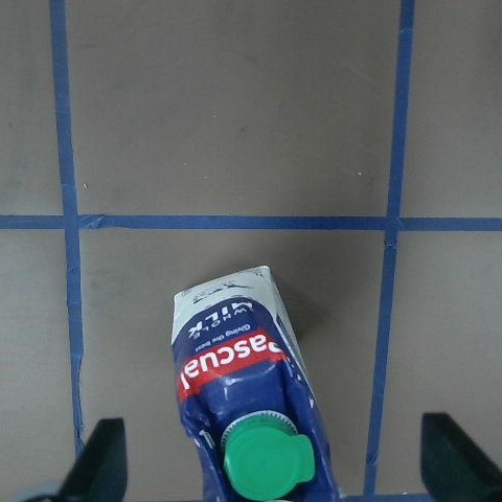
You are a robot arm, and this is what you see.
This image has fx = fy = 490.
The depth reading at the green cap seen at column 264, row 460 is 18.7 cm.
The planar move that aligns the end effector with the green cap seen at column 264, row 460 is 0.0 cm left and 2.6 cm down.
